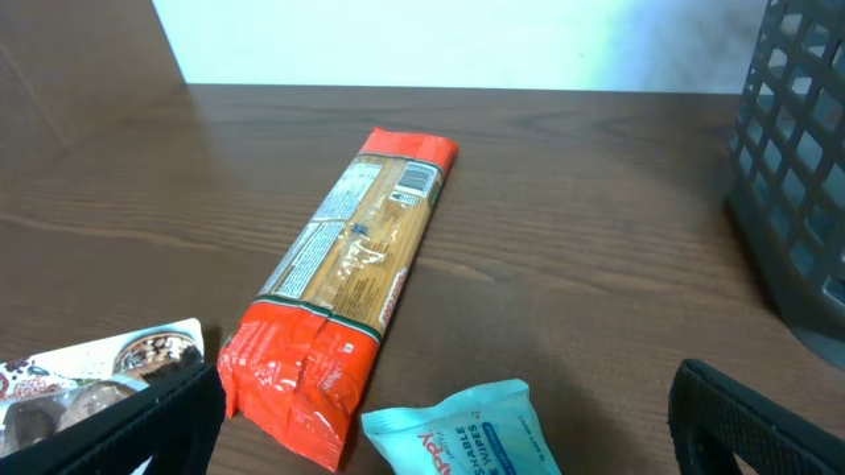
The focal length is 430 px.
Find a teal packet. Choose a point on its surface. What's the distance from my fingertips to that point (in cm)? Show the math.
Where the fingertips would meet: at (421, 390), depth: about 9.5 cm
Teal packet: at (473, 436), depth: about 18.2 cm
Ahead = object depth - fingertip depth = 18.2 - 9.5 = 8.7 cm
Right of the fingertips: about 2.1 cm
Down from the fingertips: about 5.0 cm
Distance = sqrt(ahead^2 + right^2 + down^2) = sqrt(8.7^2 + 2.1^2 + 5.0^2) = 10.3 cm
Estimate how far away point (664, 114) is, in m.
0.480
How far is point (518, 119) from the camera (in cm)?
49.4
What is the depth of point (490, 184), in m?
0.396
